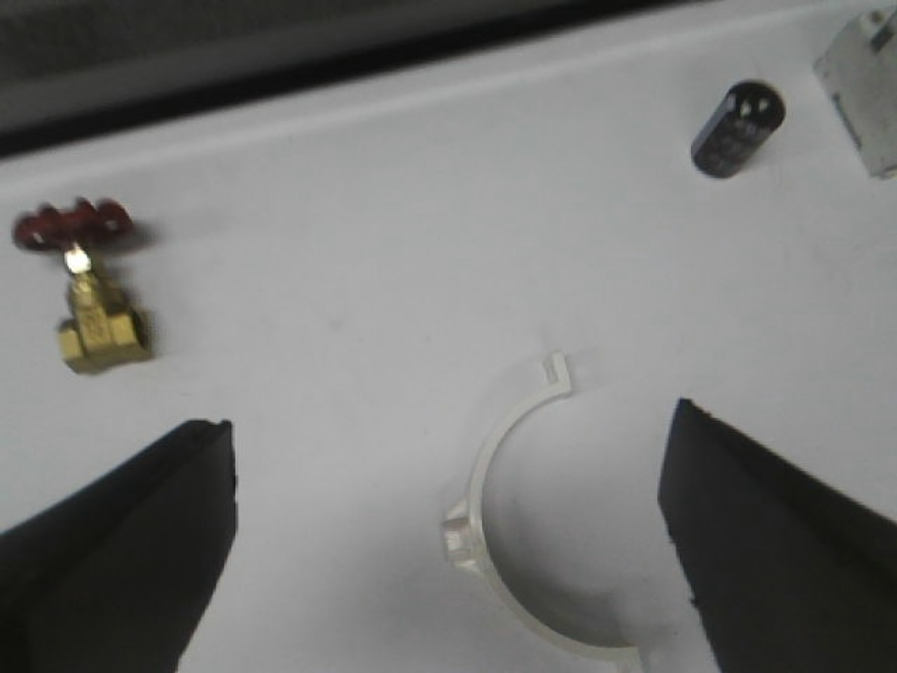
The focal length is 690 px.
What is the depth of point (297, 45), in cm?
35.8
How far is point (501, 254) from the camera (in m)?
0.36
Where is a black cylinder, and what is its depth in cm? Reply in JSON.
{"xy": [749, 112], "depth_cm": 32.6}
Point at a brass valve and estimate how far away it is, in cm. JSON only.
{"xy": [104, 335], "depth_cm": 31.6}
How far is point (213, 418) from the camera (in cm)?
32.8
